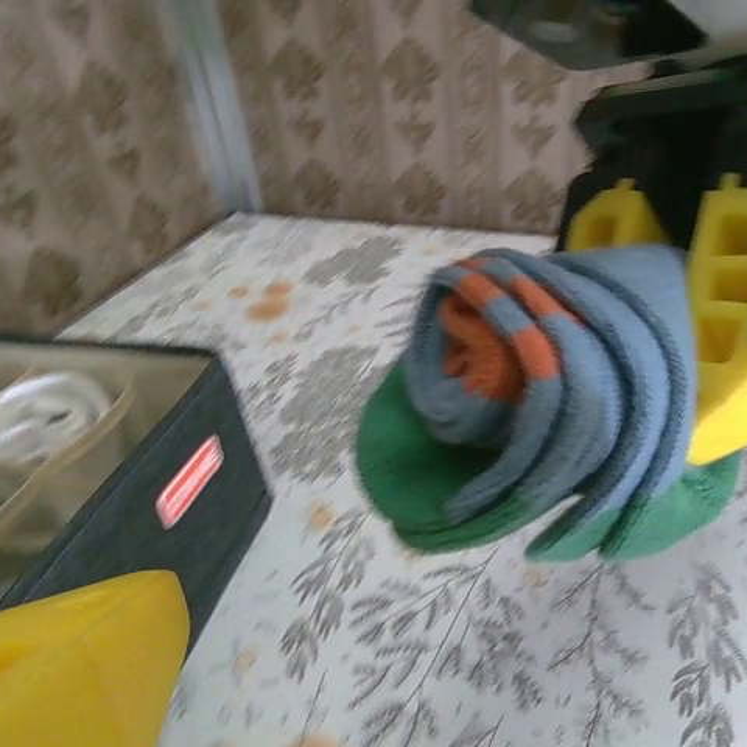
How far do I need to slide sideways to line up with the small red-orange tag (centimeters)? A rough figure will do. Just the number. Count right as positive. -14
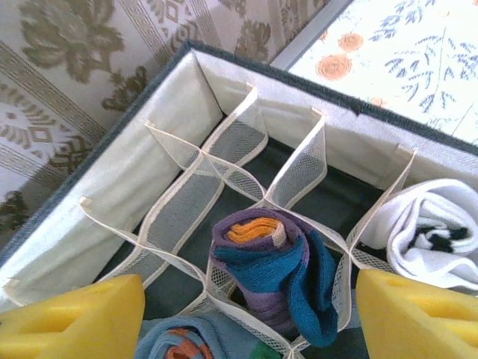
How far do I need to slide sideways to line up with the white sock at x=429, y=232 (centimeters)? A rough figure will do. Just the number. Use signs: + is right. 11
